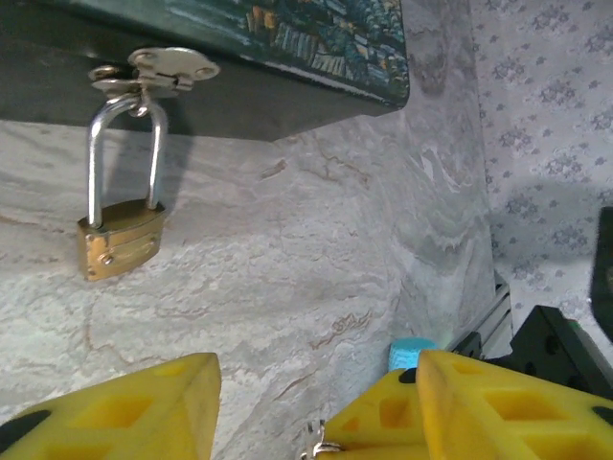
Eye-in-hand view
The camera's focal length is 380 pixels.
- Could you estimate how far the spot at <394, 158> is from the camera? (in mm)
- roughly 347 mm
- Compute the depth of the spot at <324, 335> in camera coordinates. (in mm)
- roughly 253 mm
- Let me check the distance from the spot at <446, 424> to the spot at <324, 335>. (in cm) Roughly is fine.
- roughly 18 cm
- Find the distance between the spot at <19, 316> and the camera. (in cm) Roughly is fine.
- roughly 13 cm
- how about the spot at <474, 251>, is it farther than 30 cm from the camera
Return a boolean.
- true
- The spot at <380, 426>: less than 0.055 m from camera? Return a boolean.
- false
